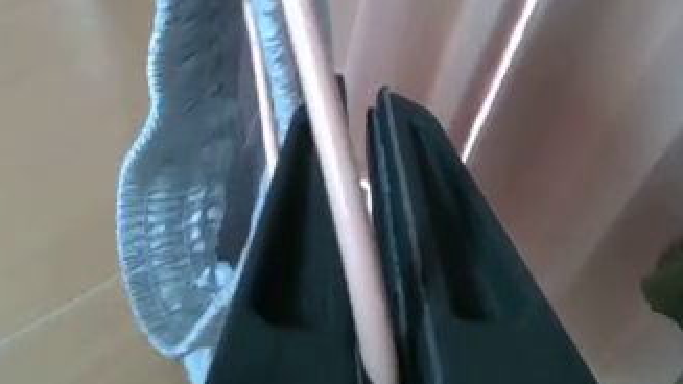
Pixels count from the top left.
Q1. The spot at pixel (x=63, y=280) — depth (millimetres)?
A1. 1152 millimetres

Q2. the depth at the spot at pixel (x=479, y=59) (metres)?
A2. 0.796 metres

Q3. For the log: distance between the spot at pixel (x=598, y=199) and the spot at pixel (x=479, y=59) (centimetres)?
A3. 20.8 centimetres

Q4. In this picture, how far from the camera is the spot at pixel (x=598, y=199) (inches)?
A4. 30.9 inches

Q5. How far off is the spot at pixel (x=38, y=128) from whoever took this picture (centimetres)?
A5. 132.1 centimetres

